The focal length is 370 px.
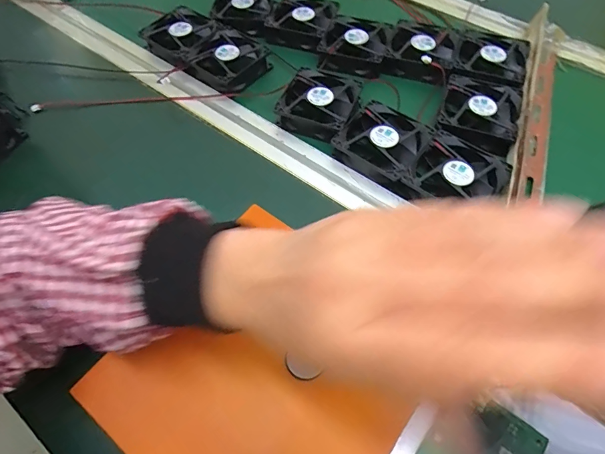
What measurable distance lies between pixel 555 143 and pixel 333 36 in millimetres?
302

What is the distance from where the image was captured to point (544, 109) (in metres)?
0.420

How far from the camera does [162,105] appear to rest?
46.1 cm

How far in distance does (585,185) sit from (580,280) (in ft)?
1.492

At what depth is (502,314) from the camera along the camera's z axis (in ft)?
0.333

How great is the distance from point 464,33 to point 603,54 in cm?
17.8

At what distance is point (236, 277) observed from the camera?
18.5cm

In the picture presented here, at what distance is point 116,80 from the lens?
0.479 meters

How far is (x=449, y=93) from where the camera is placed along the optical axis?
413 mm

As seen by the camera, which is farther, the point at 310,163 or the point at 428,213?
the point at 310,163

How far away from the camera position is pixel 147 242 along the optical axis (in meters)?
0.206

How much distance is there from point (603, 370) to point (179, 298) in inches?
7.30

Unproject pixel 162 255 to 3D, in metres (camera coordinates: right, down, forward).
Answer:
(-0.077, 0.016, 0.204)

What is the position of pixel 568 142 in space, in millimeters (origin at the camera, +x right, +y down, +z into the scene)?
(320, -101, 448)

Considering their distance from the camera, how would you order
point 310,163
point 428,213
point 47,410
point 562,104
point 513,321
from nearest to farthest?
point 513,321 < point 428,213 < point 47,410 < point 310,163 < point 562,104

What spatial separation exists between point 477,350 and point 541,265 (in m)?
0.032

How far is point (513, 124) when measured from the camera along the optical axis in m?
0.387

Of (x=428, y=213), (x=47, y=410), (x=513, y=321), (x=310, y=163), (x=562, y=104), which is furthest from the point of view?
(x=562, y=104)

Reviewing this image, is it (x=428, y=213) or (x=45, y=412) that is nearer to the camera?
(x=428, y=213)

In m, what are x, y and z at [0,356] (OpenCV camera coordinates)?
(-0.172, 0.074, 0.212)

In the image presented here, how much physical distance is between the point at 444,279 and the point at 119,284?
17.9cm

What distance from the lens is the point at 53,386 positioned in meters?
0.280

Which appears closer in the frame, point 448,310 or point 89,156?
point 448,310
